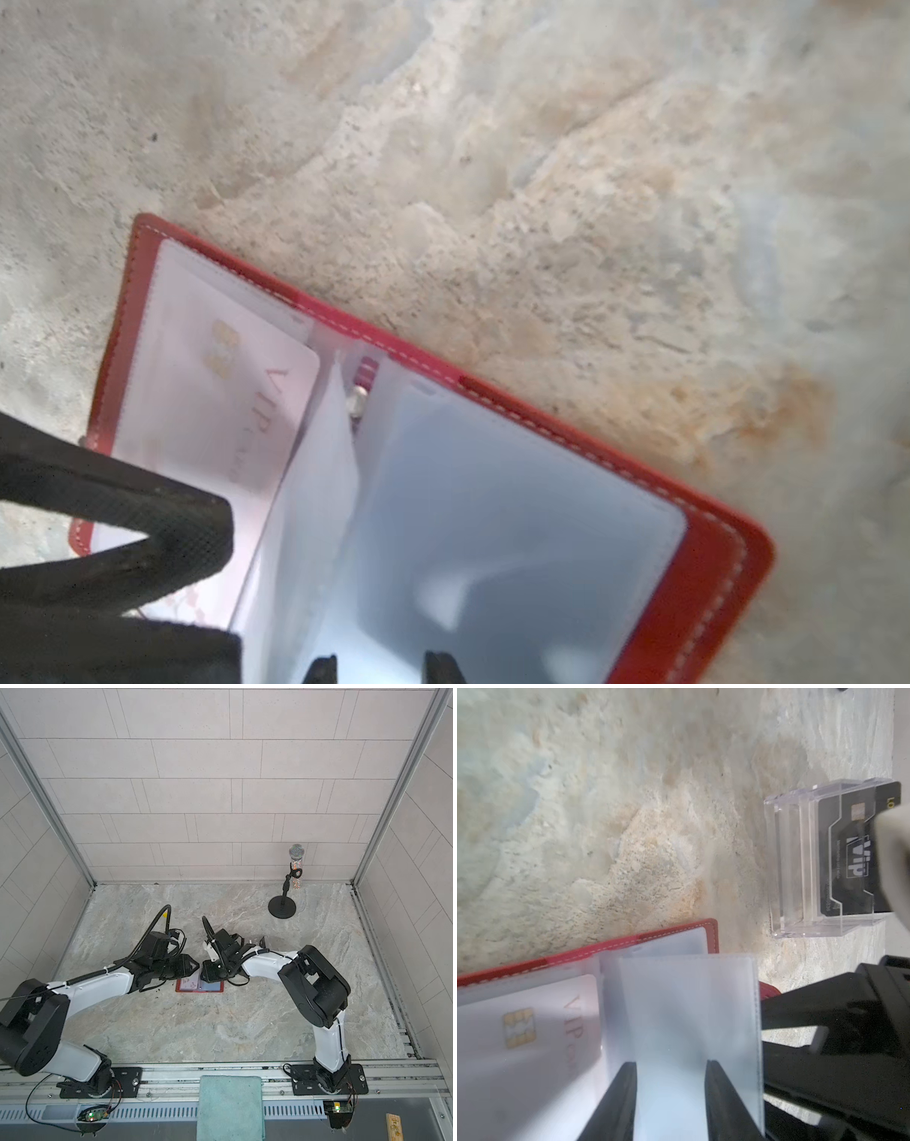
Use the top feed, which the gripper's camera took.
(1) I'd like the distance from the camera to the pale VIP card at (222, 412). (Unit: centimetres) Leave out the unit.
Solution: 13.0
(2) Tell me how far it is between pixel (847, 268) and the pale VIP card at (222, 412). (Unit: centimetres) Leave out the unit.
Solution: 13.2
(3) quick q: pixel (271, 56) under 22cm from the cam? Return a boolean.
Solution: true
